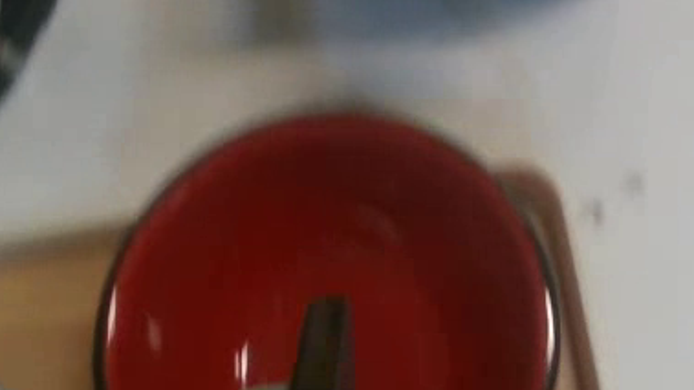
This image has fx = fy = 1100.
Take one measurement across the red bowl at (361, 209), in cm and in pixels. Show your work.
Real size ≈ 15.0 cm
Opposite edges: (116, 264), (553, 311)
Size in pixels = √((553 - 116)² + (311 - 264)²) = 440 px
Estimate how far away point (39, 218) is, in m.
0.46
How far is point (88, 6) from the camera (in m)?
0.50
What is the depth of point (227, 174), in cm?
39.8
